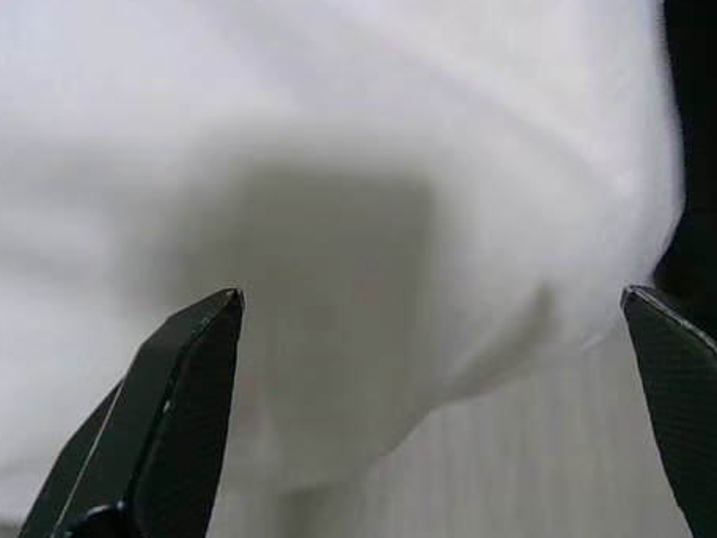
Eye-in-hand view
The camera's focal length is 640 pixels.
ok so the surface at x=629, y=21 and the surface at x=36, y=183, which one is further away from the camera in this shot The surface at x=629, y=21
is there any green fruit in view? no, none in sight.
Check: the surface at x=552, y=104 nearer than 23cm to camera? Yes
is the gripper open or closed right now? it's open, with a wide gap between the fingers.
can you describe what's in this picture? a soft-looking white material, maybe cloth or a bag, fills most of the view, with a blurry shadow across it. two dark gripper fingers poke in from the lower left and right. there's a pale, faintly streaked surface at the bottom and a black area along the right edge.
Where along the depth axis is the surface at x=11, y=49, counting from the camera, in centimetres? About 10.6cm
What's the z-distance of the point located at x=505, y=513 from the camera, in centimetres? About 64.3cm
